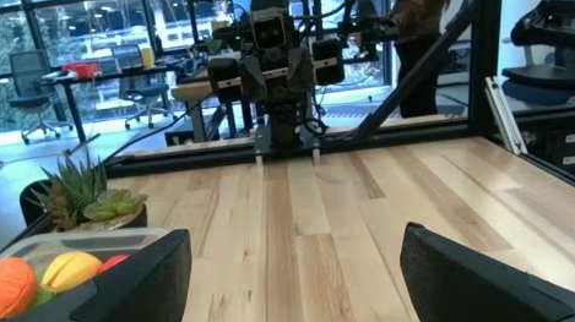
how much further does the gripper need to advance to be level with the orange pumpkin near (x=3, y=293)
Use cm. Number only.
17
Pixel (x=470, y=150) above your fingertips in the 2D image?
yes
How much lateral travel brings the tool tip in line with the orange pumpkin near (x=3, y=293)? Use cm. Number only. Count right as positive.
-22
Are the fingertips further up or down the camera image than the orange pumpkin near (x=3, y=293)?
up
